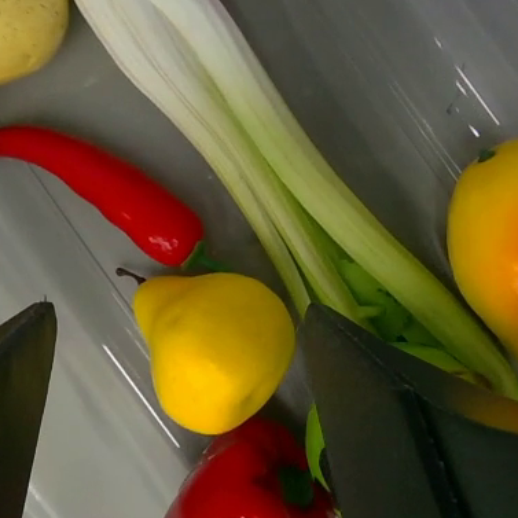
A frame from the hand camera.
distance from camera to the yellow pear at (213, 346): 22.6 cm
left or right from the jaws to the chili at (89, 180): Left
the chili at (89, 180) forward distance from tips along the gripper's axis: 12.0 cm
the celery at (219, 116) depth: 24.3 cm
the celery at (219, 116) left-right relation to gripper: Right
